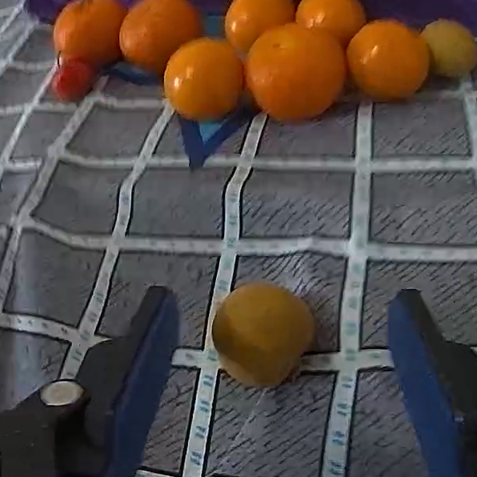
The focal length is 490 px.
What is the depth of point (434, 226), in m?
0.15
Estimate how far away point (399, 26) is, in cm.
18.4
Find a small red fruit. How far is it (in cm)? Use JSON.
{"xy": [73, 79], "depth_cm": 22.4}
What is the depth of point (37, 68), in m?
0.26
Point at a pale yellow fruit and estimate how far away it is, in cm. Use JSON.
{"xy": [450, 47], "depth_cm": 18.7}
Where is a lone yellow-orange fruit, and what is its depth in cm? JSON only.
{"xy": [262, 334], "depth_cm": 12.1}
